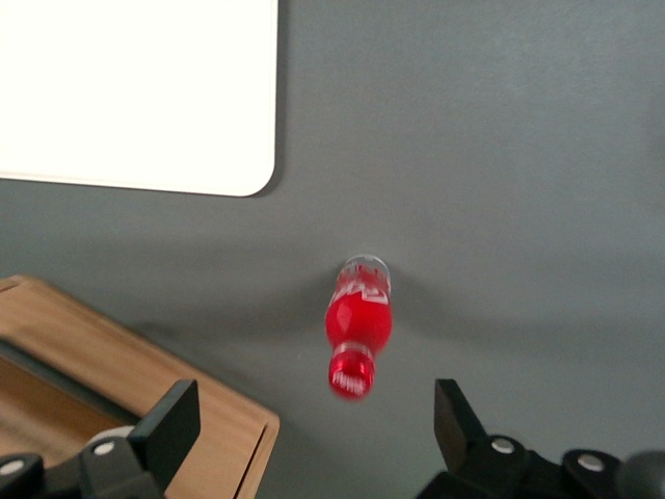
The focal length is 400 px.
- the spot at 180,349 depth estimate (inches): 18
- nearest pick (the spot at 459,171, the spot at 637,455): spot at 637,455
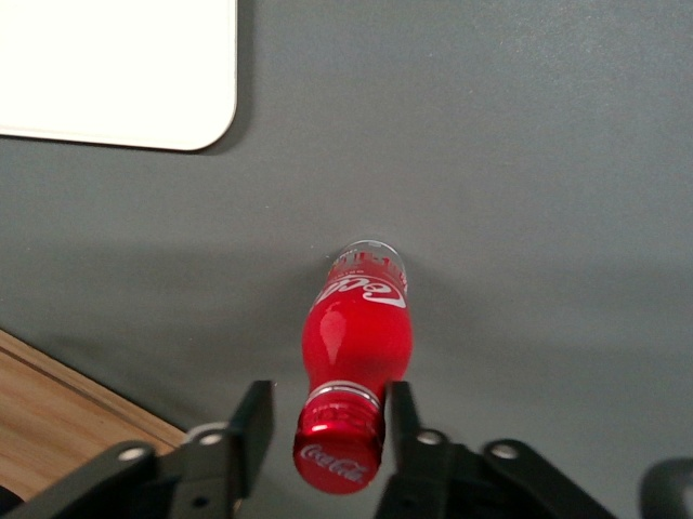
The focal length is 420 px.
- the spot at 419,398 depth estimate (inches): 13
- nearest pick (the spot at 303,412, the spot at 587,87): spot at 303,412
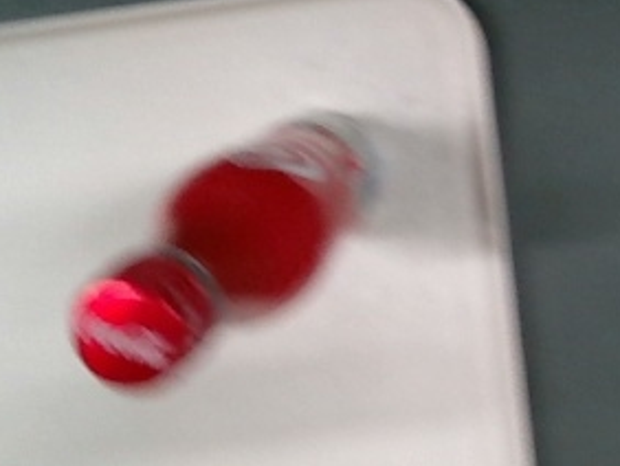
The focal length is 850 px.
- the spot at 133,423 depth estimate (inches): 16
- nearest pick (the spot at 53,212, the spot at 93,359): spot at 93,359
